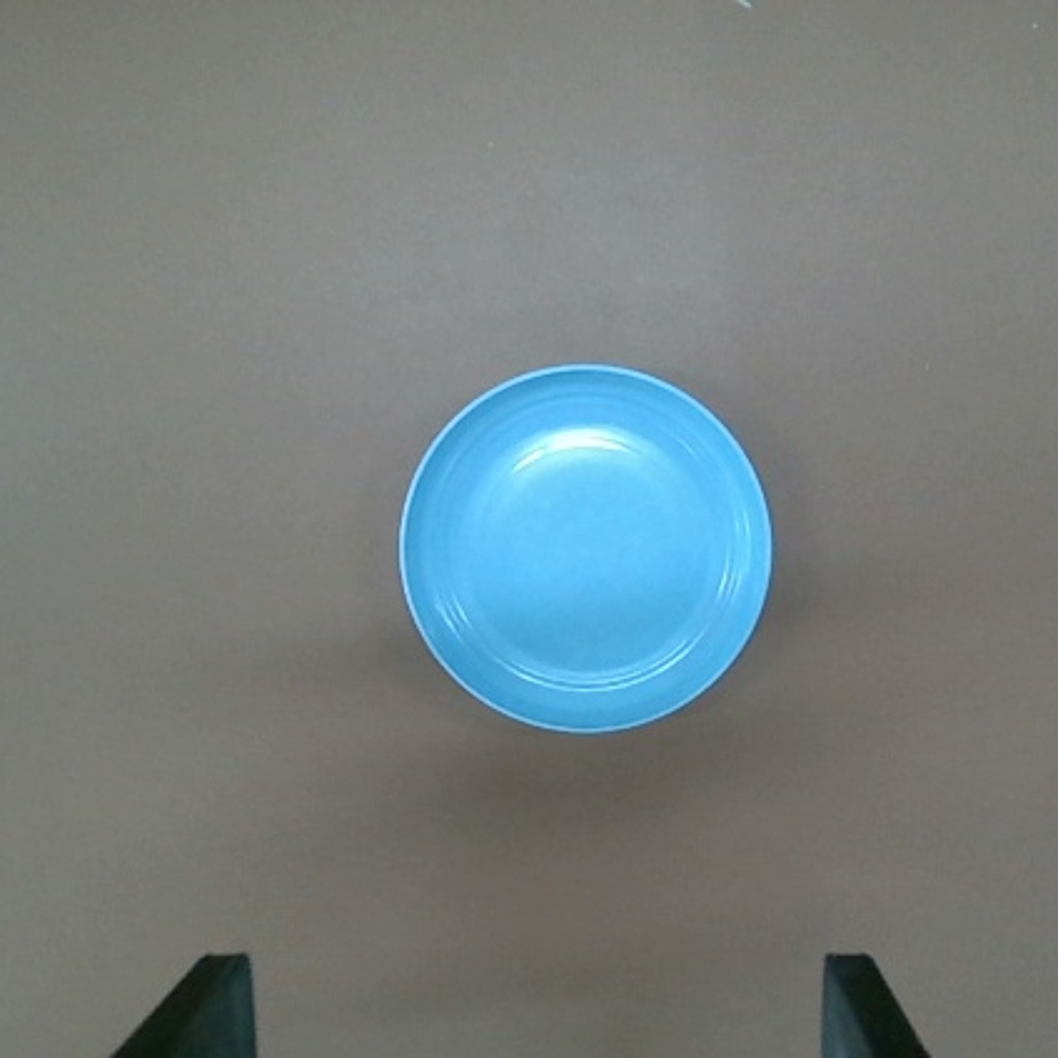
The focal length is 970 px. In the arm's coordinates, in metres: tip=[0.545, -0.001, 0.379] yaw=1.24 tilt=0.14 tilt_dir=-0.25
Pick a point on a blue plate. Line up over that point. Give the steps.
Blue plate: pixel (585, 530)
Going straight down, the gripper lands at: (574, 567)
Error right in the image ≈ 0.006 m
Error up in the image ≈ 0.020 m
Image right, in the arm's axes = (cos(yaw), sin(yaw)) = (cos(1.24), sin(1.24)) = (0.325, 0.946)
Image up, in the arm's axes = (-sin(yaw), cos(yaw)) = (-0.946, 0.325)
Move = error right × image right + error up × image up = 0.006 × (0.325, 0.946) + 0.020 × (-0.946, 0.325) = (-0.017, 0.012) m
Target = tip + move = (0.545, -0.001) + (-0.017, 0.012) = (0.528, 0.011) m
Distance to move = √((-0.017)² + 0.012²) = 0.021 m
Already lined up (within 0.02 m)? 0.021 ≥ 0.02, so no
